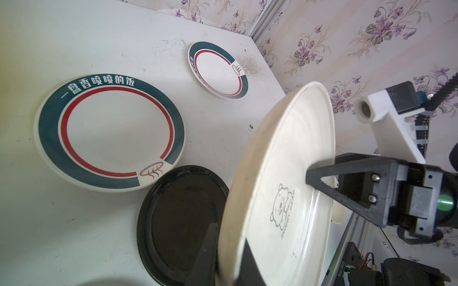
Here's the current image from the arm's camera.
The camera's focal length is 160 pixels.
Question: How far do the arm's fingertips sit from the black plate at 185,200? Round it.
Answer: Approx. 0.17 m

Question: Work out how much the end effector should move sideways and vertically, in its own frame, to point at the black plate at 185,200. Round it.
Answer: Left 0.06 m and down 0.10 m

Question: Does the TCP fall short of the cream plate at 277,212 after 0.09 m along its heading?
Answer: Nope

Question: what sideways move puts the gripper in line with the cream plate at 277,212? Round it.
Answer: Right 0.05 m

